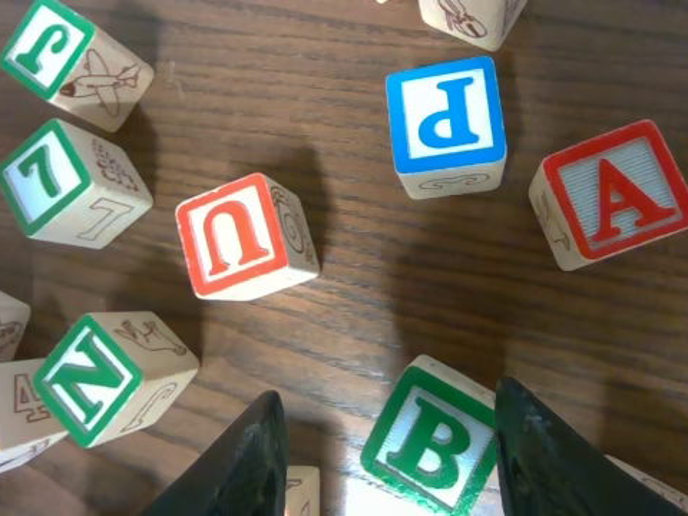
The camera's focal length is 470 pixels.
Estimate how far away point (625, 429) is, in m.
0.135
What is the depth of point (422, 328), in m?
0.150
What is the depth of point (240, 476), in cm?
6.6
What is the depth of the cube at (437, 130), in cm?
12.7
